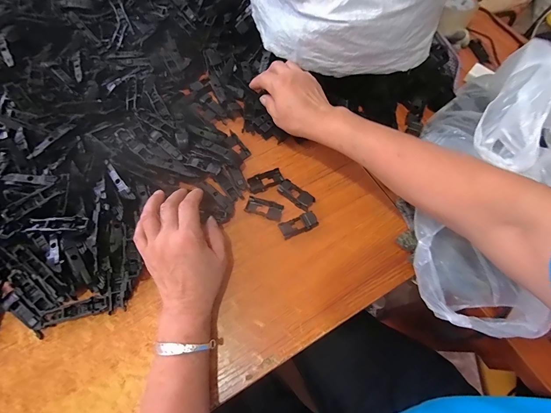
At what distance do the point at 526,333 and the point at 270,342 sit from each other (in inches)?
11.69

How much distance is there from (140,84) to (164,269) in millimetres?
319

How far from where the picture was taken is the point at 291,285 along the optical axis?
1.264 feet

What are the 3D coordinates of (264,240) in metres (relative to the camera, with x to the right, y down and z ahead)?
(-0.015, 0.047, 0.405)

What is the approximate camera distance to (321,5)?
1.172 feet

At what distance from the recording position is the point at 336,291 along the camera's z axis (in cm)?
38.6

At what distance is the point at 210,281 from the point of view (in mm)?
337

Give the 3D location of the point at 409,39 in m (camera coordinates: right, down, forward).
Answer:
(0.176, -0.219, 0.388)

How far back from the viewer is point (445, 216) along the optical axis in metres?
0.316

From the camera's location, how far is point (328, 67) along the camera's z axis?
1.377 feet

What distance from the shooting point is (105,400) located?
32.3 cm

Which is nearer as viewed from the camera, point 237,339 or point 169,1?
point 237,339

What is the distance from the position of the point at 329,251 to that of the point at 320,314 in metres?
0.084

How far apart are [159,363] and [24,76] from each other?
0.477m

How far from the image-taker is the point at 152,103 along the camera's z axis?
1.498ft

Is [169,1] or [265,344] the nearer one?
[265,344]

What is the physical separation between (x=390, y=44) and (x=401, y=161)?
16.8 cm

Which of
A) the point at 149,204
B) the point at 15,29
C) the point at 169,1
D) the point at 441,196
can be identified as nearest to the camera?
the point at 441,196

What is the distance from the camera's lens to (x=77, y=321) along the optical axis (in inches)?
14.04

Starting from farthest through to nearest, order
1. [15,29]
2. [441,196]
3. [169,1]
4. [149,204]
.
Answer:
1. [169,1]
2. [15,29]
3. [149,204]
4. [441,196]

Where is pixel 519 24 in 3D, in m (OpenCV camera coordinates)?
(1.405, -1.049, 1.700)

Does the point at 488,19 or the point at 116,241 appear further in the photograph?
the point at 488,19

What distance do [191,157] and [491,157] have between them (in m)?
0.375
